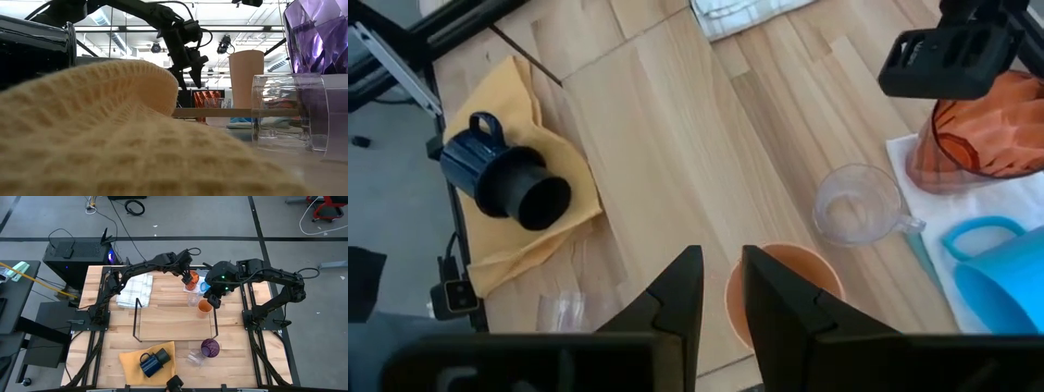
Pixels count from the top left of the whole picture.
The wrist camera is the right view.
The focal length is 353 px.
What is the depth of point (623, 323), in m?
0.061
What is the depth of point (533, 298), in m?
0.470
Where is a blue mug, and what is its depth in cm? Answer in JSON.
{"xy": [1001, 276], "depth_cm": 26.9}
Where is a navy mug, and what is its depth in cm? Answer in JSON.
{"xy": [506, 180], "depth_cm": 42.3}
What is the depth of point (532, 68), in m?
0.548
